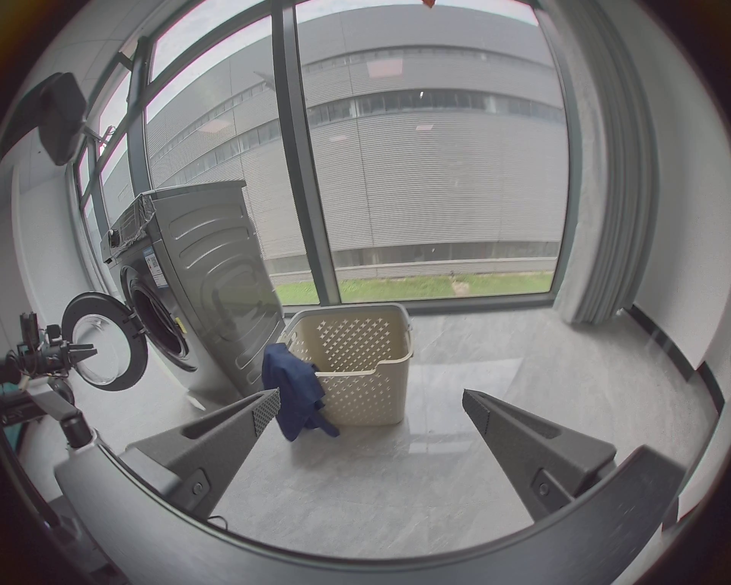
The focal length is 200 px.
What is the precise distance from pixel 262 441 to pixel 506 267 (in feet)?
4.902

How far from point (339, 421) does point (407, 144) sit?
47.59 inches

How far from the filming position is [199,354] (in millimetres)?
485

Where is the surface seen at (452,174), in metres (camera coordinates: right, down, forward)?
(0.434, -0.586, 0.851)

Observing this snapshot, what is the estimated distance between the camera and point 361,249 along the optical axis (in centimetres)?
110.3

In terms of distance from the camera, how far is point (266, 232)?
1.084m

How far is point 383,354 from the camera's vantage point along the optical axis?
0.737 metres

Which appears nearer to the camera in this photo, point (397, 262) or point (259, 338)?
point (259, 338)

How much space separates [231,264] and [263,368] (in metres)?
0.362

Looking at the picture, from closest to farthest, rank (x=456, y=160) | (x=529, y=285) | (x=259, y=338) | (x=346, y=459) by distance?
(x=346, y=459) → (x=259, y=338) → (x=456, y=160) → (x=529, y=285)

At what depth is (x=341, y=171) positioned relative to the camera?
91.0 cm

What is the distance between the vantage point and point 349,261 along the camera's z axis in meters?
1.147

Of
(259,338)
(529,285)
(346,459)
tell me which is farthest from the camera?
(529,285)

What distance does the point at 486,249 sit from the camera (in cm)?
100.6

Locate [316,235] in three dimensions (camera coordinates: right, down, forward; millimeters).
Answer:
(-248, -286, 960)

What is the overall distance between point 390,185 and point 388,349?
2.562 feet

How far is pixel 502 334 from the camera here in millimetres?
889

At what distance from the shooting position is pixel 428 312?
3.770 feet

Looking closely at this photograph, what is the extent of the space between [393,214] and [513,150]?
0.735 metres

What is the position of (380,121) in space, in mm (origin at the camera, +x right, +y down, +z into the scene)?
(71, -822, 767)

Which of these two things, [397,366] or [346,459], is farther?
[346,459]

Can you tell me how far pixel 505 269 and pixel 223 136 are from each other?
6.061ft

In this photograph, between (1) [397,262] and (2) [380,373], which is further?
(1) [397,262]
